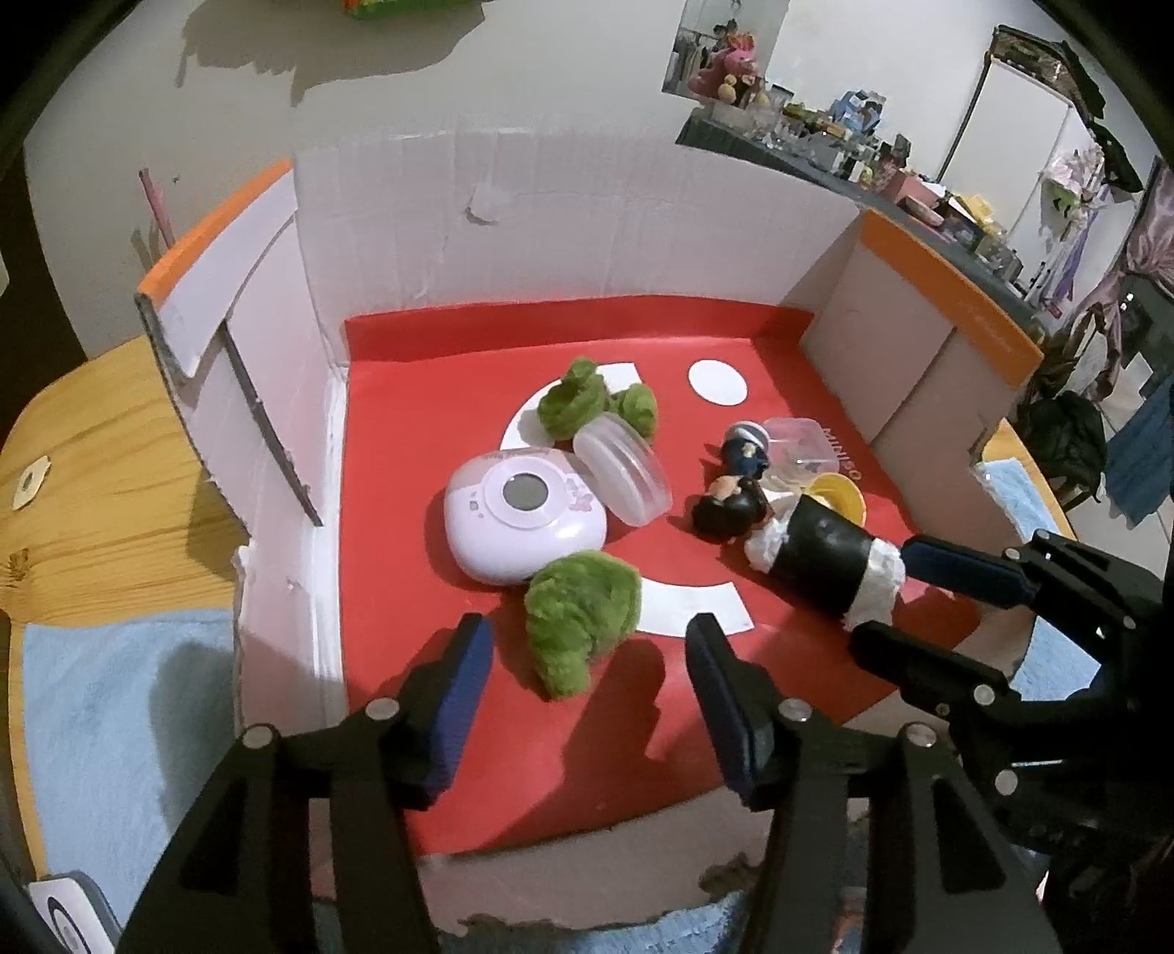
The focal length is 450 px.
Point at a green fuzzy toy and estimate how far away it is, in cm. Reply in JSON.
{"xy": [580, 617], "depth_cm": 11.4}
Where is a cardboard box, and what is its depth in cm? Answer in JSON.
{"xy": [573, 221], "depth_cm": 16.4}
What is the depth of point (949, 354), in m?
0.153
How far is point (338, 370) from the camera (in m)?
0.179
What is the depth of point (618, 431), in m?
0.137
